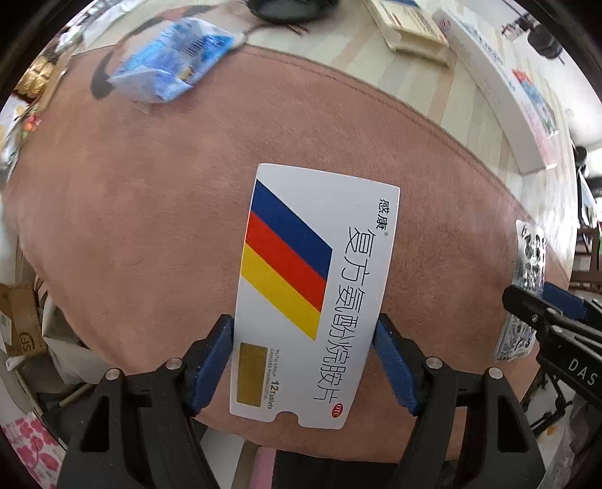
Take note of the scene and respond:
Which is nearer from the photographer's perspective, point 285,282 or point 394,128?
point 285,282

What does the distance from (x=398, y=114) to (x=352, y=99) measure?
3.6 cm

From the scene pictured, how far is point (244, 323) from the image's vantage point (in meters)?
0.11

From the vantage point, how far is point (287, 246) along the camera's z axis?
10.9 cm

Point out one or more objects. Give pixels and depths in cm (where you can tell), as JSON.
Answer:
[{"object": "brown mat", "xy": [150, 207], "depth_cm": 13.9}, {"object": "white medicine box", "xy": [312, 285], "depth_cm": 10.9}, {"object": "crumpled blue wrapper", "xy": [173, 56]}]

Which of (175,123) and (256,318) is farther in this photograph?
(175,123)

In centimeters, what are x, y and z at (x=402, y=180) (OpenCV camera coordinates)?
(6.8, -4.8, 14.0)

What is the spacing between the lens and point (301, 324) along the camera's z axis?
0.11 meters

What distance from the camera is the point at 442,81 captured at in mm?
137

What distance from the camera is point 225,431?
153mm

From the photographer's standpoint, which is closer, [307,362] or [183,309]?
[307,362]

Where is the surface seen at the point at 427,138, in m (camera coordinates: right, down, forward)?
(0.095, -0.086, 0.139)

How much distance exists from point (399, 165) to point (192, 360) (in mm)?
162

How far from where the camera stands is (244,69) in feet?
0.45

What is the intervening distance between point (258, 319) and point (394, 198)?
0.09 metres

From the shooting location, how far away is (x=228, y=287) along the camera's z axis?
14.1cm

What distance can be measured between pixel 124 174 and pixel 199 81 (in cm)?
9.8

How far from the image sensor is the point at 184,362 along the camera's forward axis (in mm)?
72
